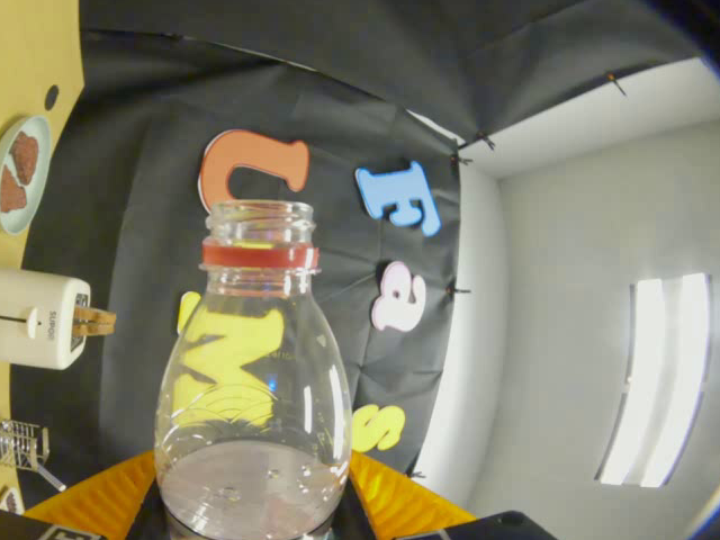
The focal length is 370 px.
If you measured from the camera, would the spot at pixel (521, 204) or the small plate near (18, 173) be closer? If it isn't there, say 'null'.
The small plate near (18, 173) is closest.

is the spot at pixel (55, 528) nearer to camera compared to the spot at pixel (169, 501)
yes

